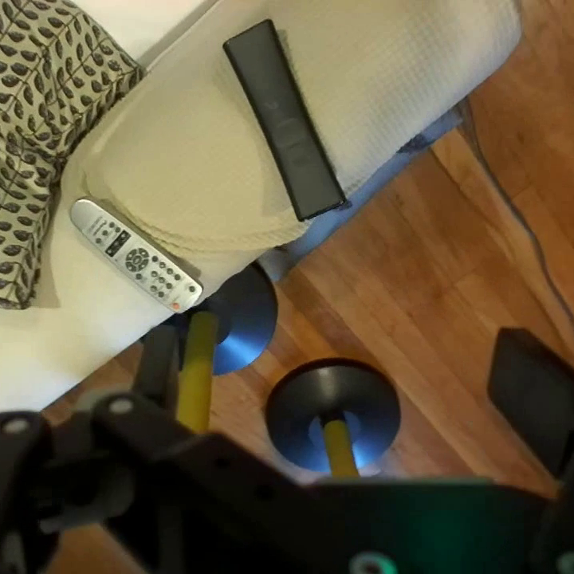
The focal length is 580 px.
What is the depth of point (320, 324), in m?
1.410
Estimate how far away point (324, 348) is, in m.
1.438
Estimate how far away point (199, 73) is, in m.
0.630
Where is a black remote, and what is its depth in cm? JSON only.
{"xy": [254, 50], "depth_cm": 55.5}
